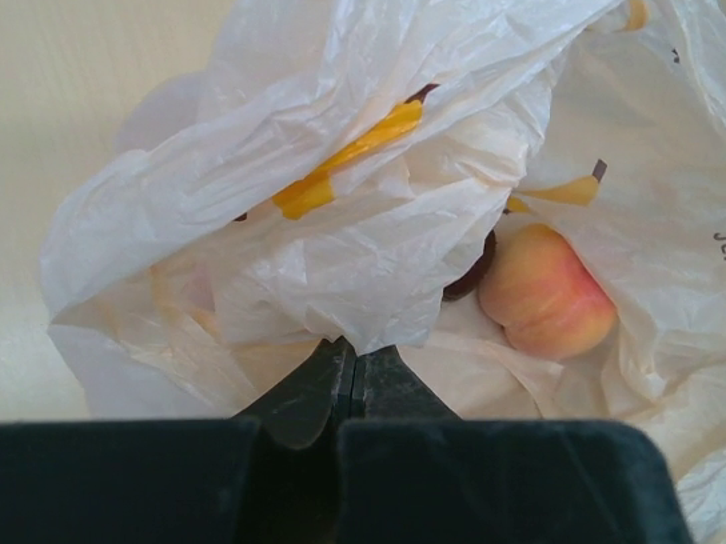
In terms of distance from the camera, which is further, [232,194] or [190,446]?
[232,194]

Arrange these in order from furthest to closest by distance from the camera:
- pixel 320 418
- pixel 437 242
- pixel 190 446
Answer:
pixel 437 242 > pixel 320 418 > pixel 190 446

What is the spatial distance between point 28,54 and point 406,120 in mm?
246

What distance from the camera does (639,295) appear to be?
27.2cm

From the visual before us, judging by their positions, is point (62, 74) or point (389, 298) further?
point (62, 74)

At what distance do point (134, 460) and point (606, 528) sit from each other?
29 mm

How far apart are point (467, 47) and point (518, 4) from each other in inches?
0.82

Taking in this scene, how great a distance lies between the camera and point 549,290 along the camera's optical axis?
0.905 feet

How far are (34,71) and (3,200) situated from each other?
7.1cm

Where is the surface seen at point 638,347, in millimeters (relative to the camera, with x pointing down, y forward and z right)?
(41, 275, 149)

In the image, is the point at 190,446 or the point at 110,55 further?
the point at 110,55

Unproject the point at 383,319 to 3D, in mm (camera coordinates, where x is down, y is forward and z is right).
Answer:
(12, 128, 5)

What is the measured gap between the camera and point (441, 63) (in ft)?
0.436

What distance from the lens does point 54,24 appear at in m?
0.280

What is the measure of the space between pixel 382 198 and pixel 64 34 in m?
0.247

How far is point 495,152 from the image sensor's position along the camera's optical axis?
139 millimetres

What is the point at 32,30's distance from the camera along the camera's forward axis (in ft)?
0.907

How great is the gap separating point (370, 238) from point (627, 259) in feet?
0.646

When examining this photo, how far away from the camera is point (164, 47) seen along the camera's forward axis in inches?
11.67

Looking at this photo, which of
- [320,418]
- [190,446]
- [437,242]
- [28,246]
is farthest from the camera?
[28,246]

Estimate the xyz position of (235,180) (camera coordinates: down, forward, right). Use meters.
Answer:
(-0.023, 0.135, -0.033)

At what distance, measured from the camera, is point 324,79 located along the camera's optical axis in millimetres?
130

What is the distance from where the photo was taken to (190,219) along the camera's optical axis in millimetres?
139
